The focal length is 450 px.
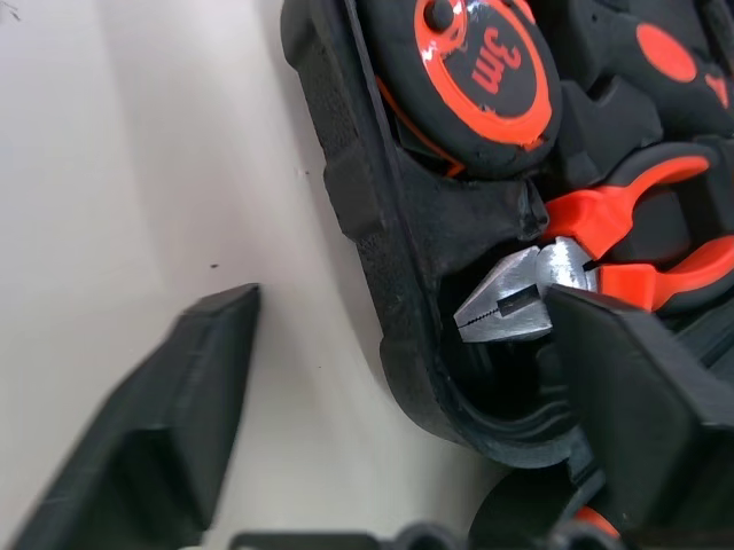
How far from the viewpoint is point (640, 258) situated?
0.441ft

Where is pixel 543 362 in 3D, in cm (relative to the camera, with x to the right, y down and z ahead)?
(4.4, 2.1, 11.2)

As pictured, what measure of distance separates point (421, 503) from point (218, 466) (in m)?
0.063

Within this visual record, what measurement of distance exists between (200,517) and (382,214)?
0.206ft

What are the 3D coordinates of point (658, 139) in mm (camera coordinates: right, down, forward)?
(96, -46, 146)

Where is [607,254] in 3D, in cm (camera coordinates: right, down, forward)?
(7.0, -0.7, 13.0)

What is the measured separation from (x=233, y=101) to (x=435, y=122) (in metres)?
0.050

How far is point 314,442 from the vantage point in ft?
0.340

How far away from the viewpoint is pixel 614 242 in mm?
127

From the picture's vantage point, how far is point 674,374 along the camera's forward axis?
65 millimetres

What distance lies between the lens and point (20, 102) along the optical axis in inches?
3.50

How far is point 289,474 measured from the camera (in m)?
0.099

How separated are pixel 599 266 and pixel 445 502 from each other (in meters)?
0.077

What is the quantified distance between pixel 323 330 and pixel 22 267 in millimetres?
62

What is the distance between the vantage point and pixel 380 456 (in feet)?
0.366

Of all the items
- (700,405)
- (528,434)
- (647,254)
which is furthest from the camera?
(647,254)

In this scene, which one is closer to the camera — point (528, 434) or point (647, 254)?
point (528, 434)

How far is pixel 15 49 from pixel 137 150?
29 mm

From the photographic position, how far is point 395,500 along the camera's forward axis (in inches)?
4.38

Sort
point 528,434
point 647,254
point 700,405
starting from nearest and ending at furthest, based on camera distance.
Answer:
point 700,405, point 528,434, point 647,254

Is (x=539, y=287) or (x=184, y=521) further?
(x=539, y=287)

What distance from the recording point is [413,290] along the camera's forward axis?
9.4cm

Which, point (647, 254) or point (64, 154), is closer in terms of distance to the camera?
point (64, 154)
